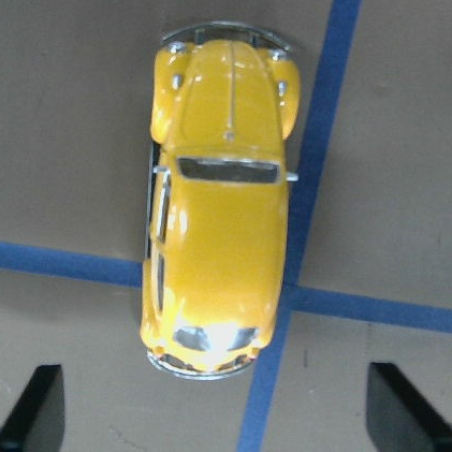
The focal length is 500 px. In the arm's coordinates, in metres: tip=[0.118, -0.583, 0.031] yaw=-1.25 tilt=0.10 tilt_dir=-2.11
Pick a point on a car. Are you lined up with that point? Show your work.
Car: pixel (226, 76)
Going straight down, the gripper lands at: (218, 374)
Gap right in the image ≈ 0.002 m
Gap up in the image ≈ 0.094 m
Image right, in the arm's axes = (cos(yaw), sin(yaw)) = (cos(-1.25), sin(-1.25)) = (0.315, -0.949)
Image up, in the arm's axes = (-sin(yaw), cos(yaw)) = (0.949, 0.315)
Move = gap right × image right + gap up × image up = 0.002 × (0.315, -0.949) + 0.094 × (0.949, 0.315) = (0.090, 0.028) m
Goal = tip + move = (0.118, -0.583) + (0.090, 0.028) = (0.208, -0.555) m
Distance to move = √(0.090² + 0.028²) = 0.094 m
Lined up (within 0.02 m)? 0.094 ≥ 0.02, so no
